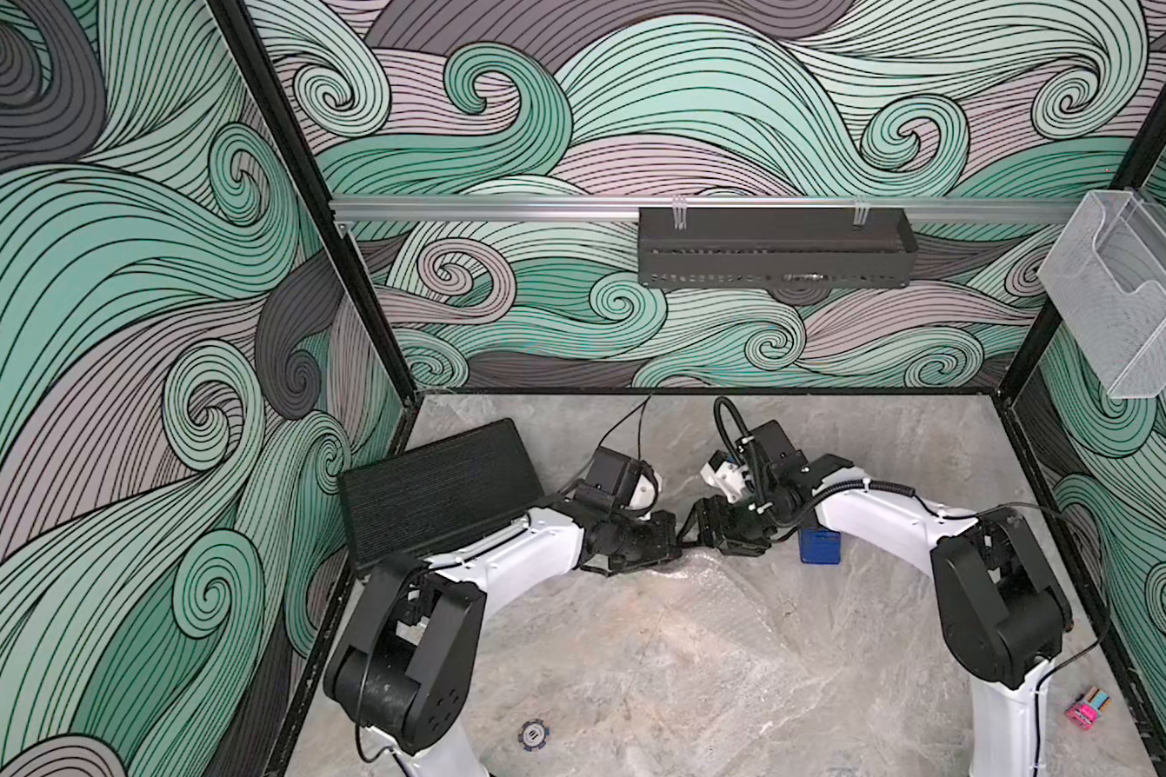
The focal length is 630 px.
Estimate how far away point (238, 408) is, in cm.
81.2
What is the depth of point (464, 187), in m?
0.965
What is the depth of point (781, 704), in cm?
85.7
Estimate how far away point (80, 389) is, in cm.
59.4
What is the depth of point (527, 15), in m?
0.795
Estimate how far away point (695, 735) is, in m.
0.831
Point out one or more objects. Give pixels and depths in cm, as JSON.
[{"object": "black ribbed case", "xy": [395, 509], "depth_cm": 99.6}, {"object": "pink small box", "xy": [1084, 712], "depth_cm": 82.1}]
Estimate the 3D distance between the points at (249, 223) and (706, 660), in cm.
85.2
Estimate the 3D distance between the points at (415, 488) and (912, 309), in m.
0.910
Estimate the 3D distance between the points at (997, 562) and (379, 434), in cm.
104.8
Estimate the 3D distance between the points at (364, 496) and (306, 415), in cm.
15.3
